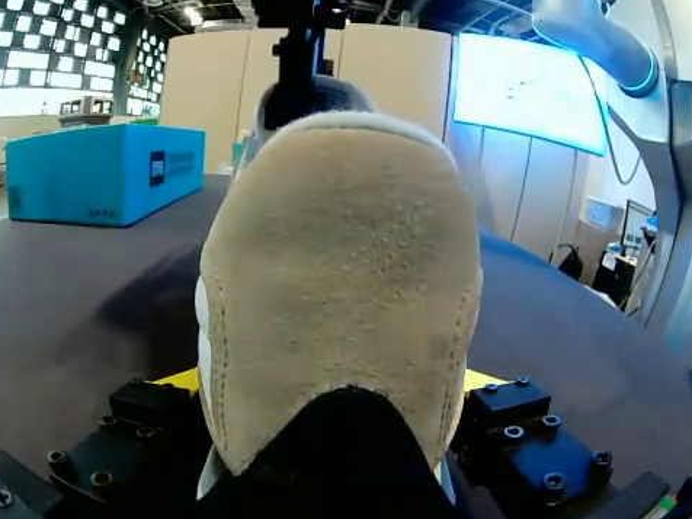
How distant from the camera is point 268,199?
67 mm

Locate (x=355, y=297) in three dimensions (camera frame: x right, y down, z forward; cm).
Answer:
(0.2, 0.9, 6.9)

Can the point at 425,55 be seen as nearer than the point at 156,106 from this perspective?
Yes

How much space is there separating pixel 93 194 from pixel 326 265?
1.392 feet

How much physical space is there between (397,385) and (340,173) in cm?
5.2

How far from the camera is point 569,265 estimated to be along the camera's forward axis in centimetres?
210.0

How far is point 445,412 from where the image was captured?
0.245 feet

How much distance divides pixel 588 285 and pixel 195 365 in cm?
291.8

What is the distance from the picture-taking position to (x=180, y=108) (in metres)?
2.151

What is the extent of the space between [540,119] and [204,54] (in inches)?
103.09

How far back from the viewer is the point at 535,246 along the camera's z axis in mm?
2380

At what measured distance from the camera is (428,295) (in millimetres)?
72

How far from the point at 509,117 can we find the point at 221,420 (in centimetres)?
206.4

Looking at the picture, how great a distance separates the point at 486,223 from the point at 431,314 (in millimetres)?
2512

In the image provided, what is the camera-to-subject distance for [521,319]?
0.248m

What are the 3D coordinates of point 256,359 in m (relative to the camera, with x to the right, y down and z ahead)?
(-0.021, 0.024, 0.068)

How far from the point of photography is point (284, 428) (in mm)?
65

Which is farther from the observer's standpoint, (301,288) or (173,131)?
(173,131)

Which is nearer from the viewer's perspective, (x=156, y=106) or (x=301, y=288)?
(x=301, y=288)

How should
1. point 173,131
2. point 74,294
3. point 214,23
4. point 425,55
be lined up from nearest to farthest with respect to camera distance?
point 74,294, point 173,131, point 425,55, point 214,23

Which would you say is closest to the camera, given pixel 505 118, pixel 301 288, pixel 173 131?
pixel 301 288

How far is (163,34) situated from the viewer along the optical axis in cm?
437.4

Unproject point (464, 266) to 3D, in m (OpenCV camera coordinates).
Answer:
(0.030, 0.002, 0.075)
